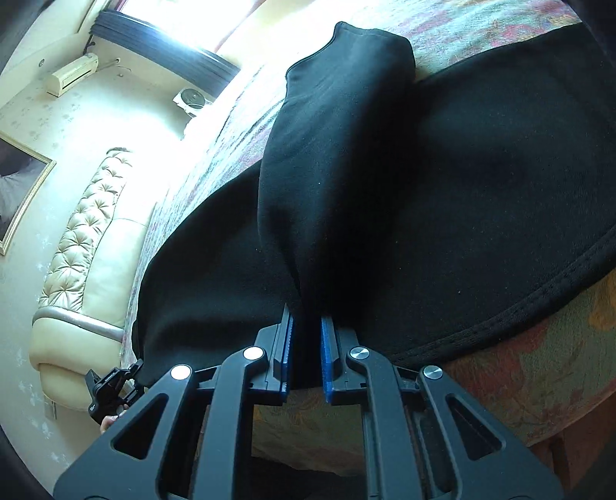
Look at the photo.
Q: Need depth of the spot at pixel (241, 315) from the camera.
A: 6.6 inches
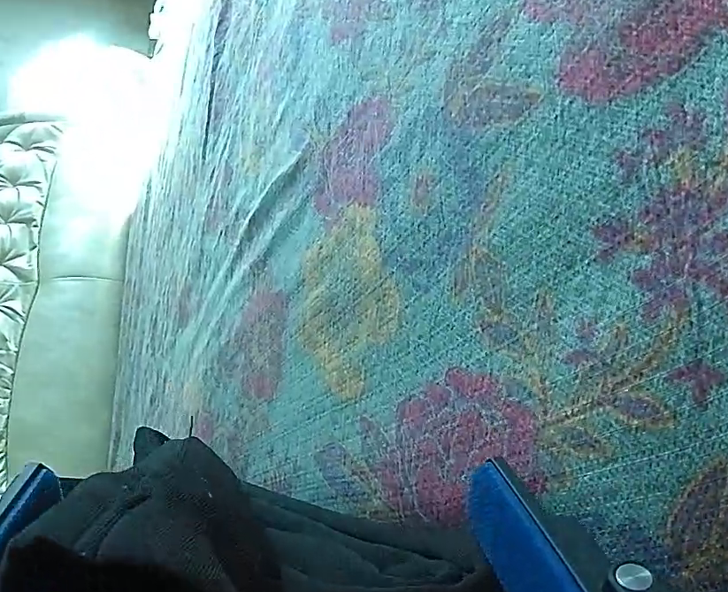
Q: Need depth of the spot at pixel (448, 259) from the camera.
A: 6.4 inches
